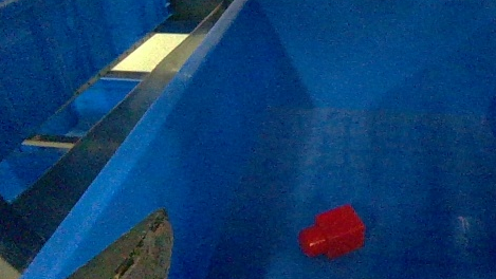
The red plastic cube closer than 22 centimeters to the fingertips?
=> no
